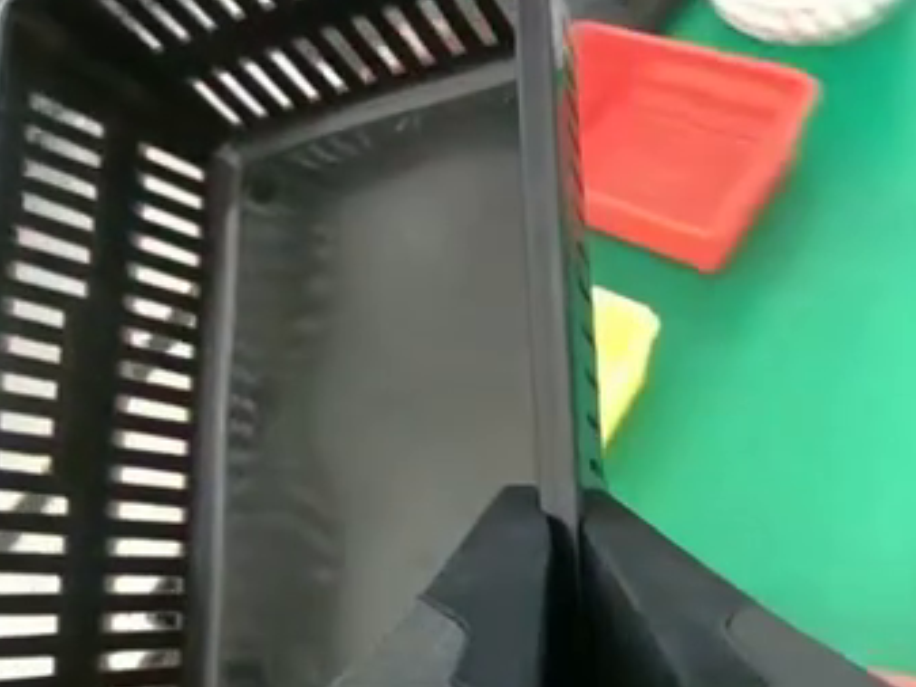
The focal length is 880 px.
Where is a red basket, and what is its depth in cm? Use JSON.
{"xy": [689, 112], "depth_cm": 52.8}
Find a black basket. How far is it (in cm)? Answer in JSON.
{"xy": [267, 357], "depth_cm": 19.9}
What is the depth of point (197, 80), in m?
0.20
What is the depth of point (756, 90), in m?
0.49
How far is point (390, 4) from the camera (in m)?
0.18
